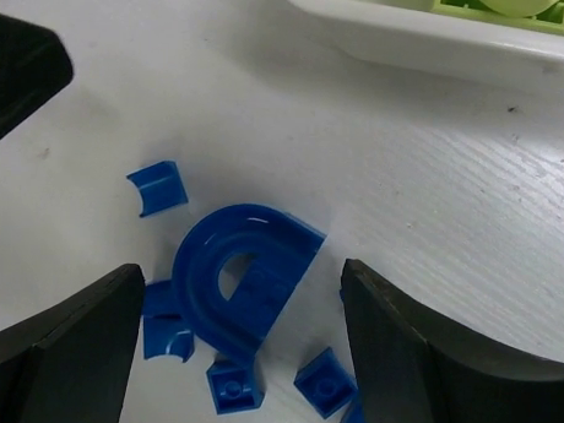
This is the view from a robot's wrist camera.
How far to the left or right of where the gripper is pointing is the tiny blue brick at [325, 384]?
2.7 cm right
